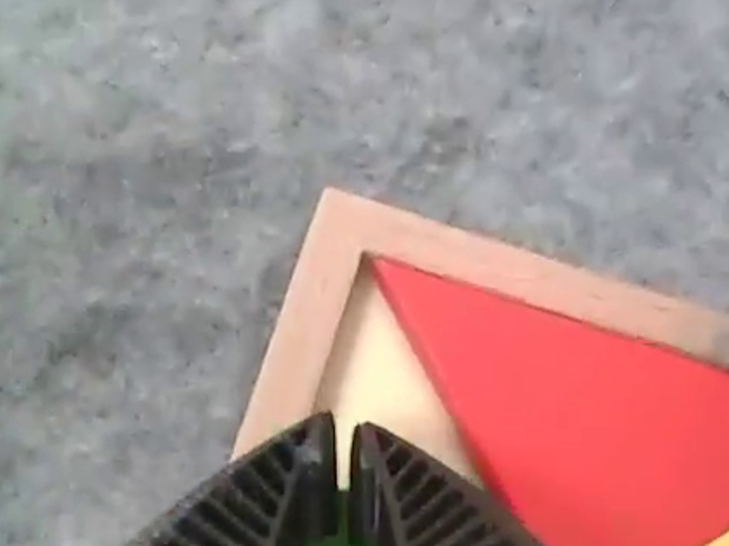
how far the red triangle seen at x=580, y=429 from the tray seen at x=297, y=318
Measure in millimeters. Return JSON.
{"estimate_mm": 52}
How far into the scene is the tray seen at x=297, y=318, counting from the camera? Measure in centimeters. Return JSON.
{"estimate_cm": 13.6}
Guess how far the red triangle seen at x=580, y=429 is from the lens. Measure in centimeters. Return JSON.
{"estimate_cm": 13.0}
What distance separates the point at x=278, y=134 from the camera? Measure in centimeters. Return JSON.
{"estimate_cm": 15.4}
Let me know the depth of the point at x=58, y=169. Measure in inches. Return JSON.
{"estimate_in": 5.9}
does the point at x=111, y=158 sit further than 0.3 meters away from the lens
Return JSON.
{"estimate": false}
